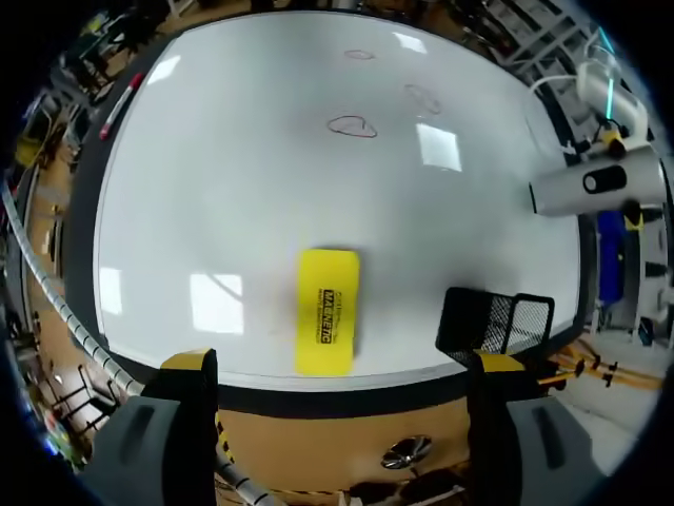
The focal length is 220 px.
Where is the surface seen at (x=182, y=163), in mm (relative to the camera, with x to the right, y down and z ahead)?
(-175, -103, 181)

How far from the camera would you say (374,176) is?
0.211 meters

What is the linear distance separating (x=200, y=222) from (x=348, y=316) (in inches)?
6.54

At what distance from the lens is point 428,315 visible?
0.216 metres

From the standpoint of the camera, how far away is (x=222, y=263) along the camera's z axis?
0.188m

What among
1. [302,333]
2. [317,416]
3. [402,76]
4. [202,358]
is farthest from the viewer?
[402,76]

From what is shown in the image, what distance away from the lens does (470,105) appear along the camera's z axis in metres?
0.239

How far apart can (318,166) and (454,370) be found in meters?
0.277

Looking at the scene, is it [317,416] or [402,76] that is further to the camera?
[402,76]

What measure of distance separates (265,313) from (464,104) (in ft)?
1.254

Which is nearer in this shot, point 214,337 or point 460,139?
point 214,337

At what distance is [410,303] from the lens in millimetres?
213

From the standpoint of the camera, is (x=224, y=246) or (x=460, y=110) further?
(x=460, y=110)

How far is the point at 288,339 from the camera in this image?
19.6 centimetres

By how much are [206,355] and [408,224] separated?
7.91 inches

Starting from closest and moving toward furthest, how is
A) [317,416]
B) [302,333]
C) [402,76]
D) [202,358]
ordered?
[202,358], [302,333], [317,416], [402,76]

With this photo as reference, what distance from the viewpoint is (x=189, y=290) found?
181 mm

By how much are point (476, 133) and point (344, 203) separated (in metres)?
0.228

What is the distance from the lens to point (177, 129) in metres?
0.179

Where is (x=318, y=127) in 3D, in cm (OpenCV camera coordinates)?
(-2.5, -13.8, 20.4)

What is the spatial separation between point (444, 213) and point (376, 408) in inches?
9.12

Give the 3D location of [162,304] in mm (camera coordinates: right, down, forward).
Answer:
(-192, 49, 176)

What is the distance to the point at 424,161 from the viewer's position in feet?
0.723
